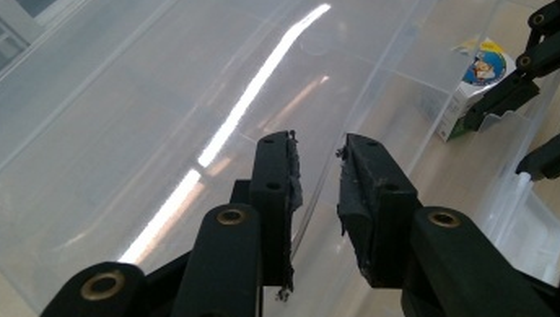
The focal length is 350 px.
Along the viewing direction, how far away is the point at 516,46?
32.0 cm
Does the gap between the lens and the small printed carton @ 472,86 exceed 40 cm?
no
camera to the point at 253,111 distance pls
33.1 cm
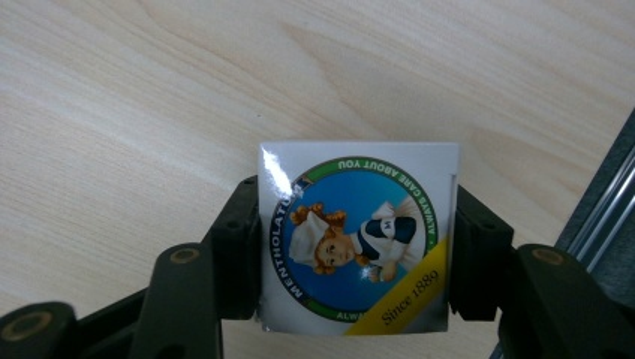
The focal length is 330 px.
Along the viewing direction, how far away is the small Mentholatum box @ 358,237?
7.6 cm
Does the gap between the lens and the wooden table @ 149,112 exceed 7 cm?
yes
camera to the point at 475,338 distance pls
14.8 cm
